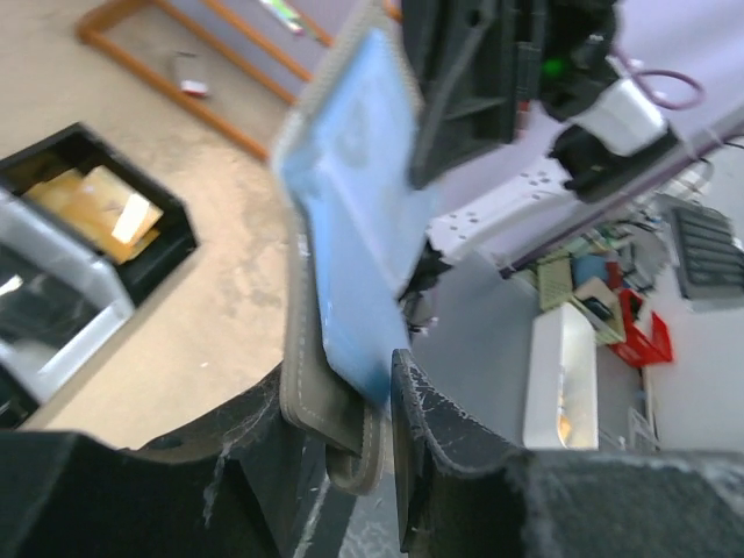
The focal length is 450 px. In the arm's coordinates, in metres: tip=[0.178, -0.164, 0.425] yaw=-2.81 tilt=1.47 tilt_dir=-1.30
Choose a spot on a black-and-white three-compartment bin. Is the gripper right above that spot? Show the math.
Black-and-white three-compartment bin: pixel (68, 295)
Spot straight below the gripper: (129, 520)
Error right in the picture ≈ -0.122 m
Error up in the picture ≈ 0.196 m
Picture right, in the arm's axes = (cos(yaw), sin(yaw)) = (cos(-2.81), sin(-2.81)) = (-0.946, -0.326)
Picture up, in the arm's axes = (-sin(yaw), cos(yaw)) = (0.326, -0.946)
Move = error right * picture right + error up * picture up = -0.122 * (-0.946, -0.326) + 0.196 * (0.326, -0.946) = (0.179, -0.146) m
New position = tip + move = (0.178, -0.164) + (0.179, -0.146) = (0.357, -0.310) m
Length of the move = sqrt(0.179^2 + (-0.146)^2) = 0.231 m
Lined up (within 0.02 m)? 0.231 >= 0.02, so no
